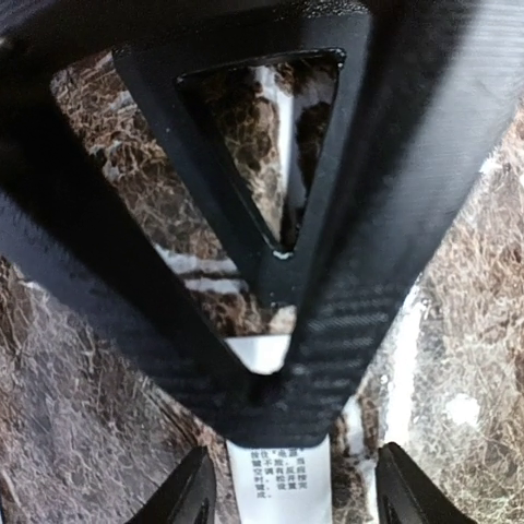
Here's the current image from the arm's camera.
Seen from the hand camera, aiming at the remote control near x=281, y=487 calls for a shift down.
